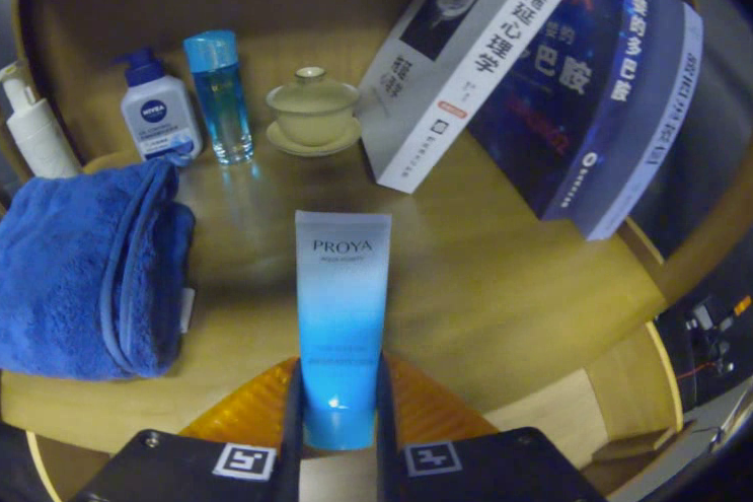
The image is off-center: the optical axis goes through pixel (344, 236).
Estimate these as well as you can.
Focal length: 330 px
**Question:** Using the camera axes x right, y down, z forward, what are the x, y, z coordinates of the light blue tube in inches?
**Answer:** (0.0, 0.1, 4.6)

